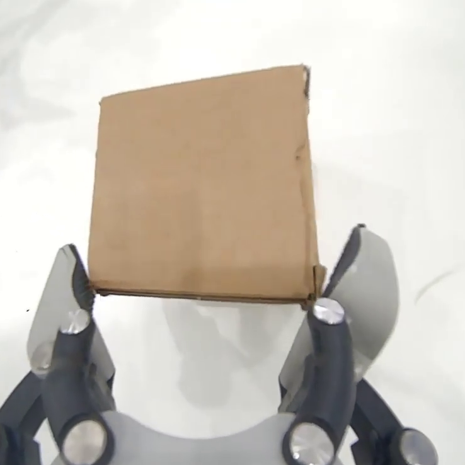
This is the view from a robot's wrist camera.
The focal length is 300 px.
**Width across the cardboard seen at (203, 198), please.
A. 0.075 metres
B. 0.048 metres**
A. 0.075 metres

